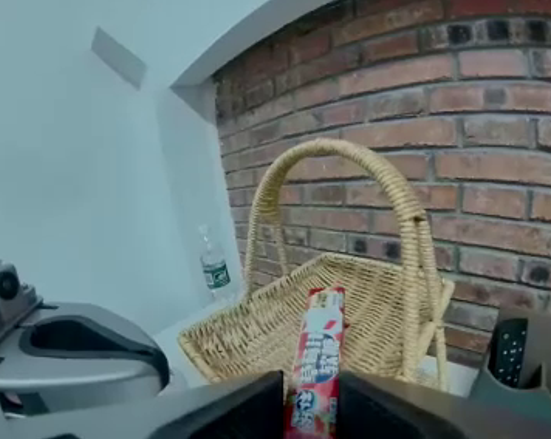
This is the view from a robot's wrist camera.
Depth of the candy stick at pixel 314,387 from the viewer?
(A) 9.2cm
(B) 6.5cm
A
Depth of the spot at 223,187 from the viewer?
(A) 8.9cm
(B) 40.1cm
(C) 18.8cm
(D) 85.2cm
D
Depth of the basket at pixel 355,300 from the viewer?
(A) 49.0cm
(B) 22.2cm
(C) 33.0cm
B
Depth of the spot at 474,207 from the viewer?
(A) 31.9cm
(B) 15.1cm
A
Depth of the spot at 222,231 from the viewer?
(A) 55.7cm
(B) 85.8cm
B
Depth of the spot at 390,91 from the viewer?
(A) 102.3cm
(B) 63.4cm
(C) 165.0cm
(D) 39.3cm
D
